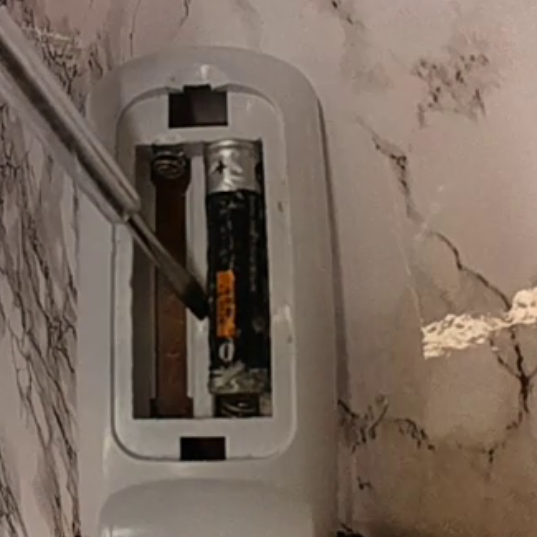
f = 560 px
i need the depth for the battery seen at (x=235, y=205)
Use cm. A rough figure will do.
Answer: 9 cm
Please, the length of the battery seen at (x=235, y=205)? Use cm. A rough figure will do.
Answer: 4 cm
